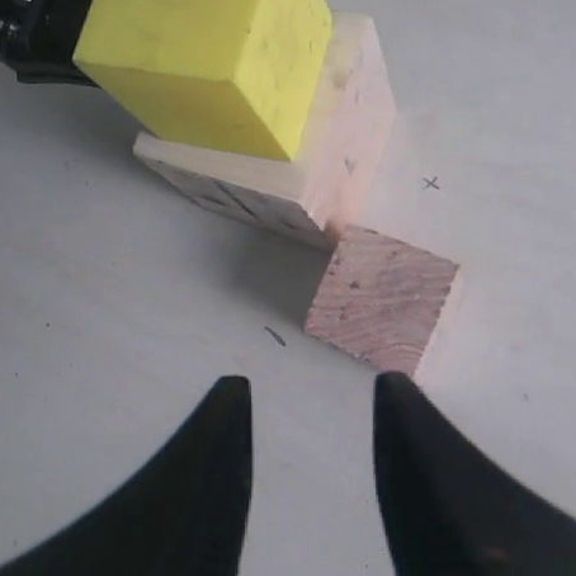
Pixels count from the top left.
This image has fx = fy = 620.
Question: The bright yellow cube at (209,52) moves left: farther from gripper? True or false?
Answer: true

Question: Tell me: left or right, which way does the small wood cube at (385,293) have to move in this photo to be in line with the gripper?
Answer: left

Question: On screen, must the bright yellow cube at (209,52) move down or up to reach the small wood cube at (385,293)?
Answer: down

